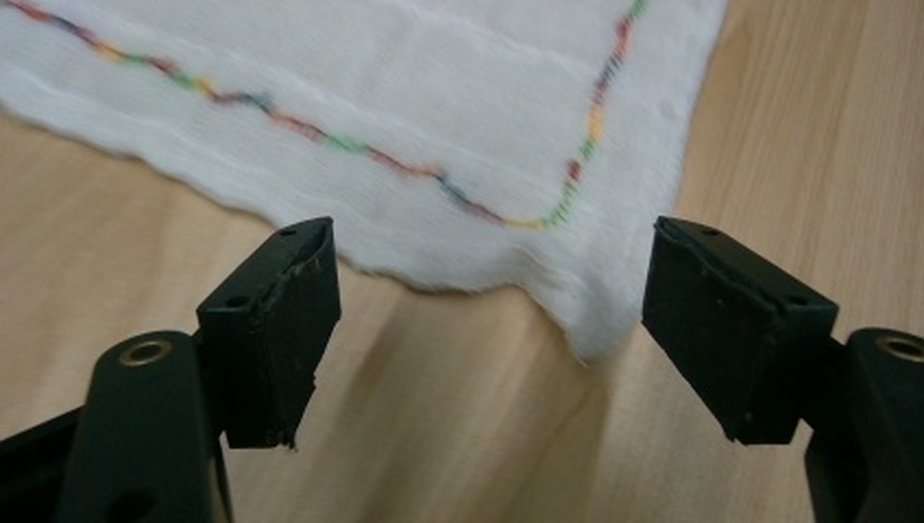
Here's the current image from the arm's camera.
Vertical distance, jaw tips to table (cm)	2
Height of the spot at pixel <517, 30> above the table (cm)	0
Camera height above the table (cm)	12
